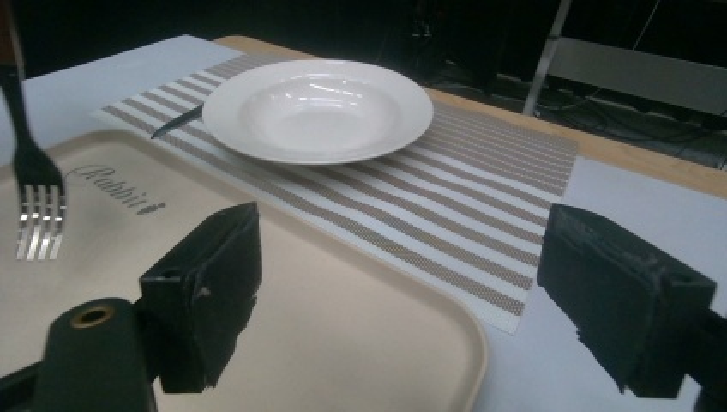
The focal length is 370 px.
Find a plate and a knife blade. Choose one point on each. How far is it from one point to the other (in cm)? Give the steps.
Plate: pixel (300, 112), depth ≈ 39.5 cm
Knife blade: pixel (177, 122), depth ≈ 38.1 cm
Gap across the image ≈ 12.5 cm
Depth gap = 39.5 - 38.1 = 1.4 cm
Straight-line distance = √(gap across the image² + depth gap²) = √(12.5² + 1.4²) = 12.6 cm
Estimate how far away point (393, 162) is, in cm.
34.3
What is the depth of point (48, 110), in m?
0.395
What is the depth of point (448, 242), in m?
0.269
